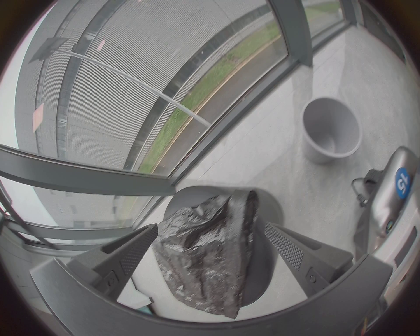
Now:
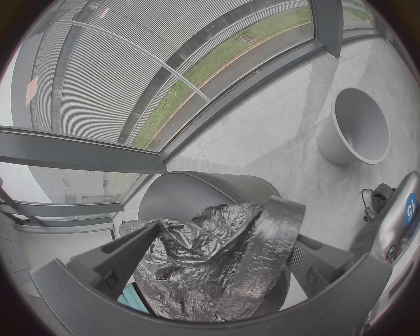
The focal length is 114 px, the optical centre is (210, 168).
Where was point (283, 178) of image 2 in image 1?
[277, 185]
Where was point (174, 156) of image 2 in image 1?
[182, 179]
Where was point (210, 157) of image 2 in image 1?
[213, 176]
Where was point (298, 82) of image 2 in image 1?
[278, 100]
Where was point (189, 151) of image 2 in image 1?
[195, 173]
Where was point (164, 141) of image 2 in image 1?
[172, 166]
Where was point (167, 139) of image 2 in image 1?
[175, 164]
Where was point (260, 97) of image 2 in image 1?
[249, 119]
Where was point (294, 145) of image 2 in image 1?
[282, 155]
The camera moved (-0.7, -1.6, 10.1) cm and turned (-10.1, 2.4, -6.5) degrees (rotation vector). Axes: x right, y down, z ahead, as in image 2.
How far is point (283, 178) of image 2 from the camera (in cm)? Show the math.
Match in image 1: (277, 185)
Lens distortion: too large to triangulate
Depth ≈ 44.5 cm
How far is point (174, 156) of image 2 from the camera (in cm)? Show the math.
Match in image 1: (182, 179)
Lens distortion: small
Without the rotation = (182, 179) rotated by (10.1, -2.4, 6.5) degrees = (177, 155)
Shift in x = 177 - 174 = 3 px, too small to triangulate
Depth ≈ 79.3 cm
